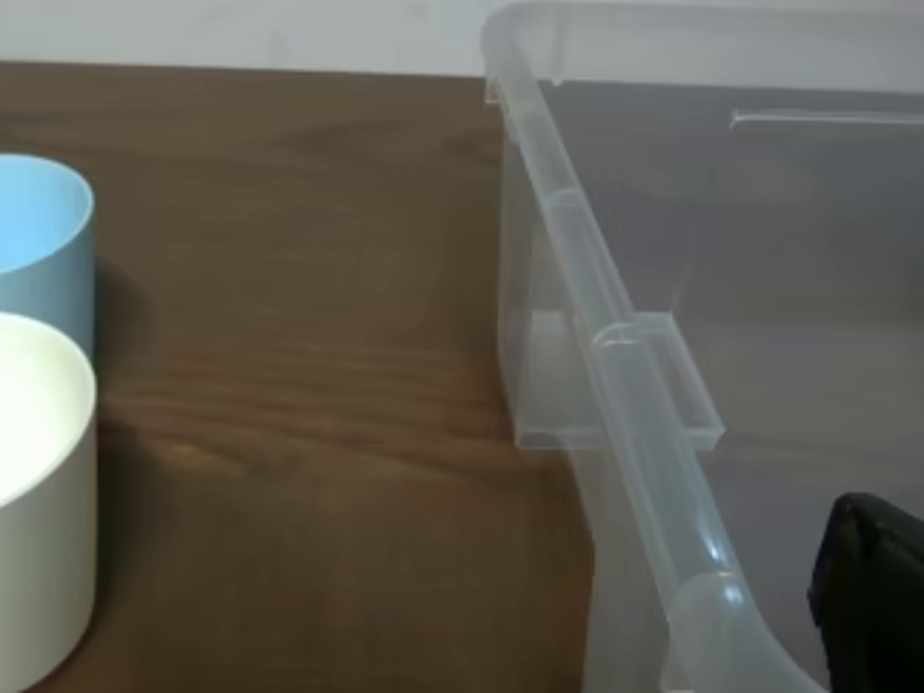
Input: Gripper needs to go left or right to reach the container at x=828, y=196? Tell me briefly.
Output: Right, that's it.
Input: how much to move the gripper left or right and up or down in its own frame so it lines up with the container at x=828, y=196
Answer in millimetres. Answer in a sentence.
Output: It's 181 millimetres to the right and 75 millimetres down.
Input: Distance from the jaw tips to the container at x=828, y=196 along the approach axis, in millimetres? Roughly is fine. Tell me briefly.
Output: 253 millimetres in the pointing direction.
